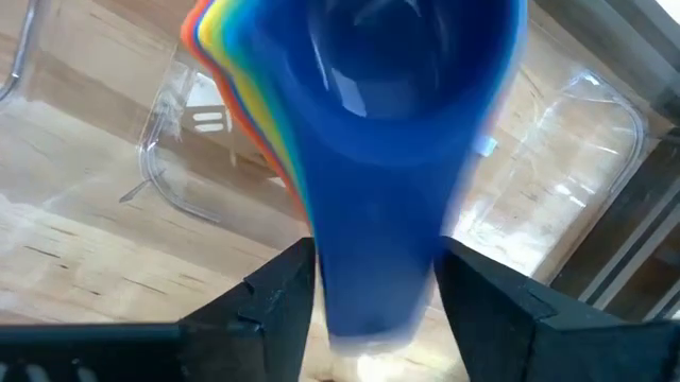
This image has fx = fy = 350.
<question>Where along the depth axis is the spot at pixel (154, 73), counting from the camera (centimetres)?</question>
<answer>I'd estimate 13.6 centimetres.</answer>
<question>How far back from the lens is the spot at pixel (542, 258) (centimetres)?</question>
<answer>Roughly 19.9 centimetres.</answer>
<question>What depth does the camera see the spot at pixel (147, 274) at (centimetres)?</question>
<answer>The depth is 16.3 centimetres.</answer>
<question>Which of the spot at pixel (414, 25) and the spot at pixel (638, 225) is at the greater distance from the camera?</question>
<answer>I think the spot at pixel (638, 225).</answer>
<question>Tell me how far it is between the spot at pixel (638, 225) and the spot at pixel (147, 274). Measure in centimetres.</question>
<answer>Roughly 25.7 centimetres.</answer>
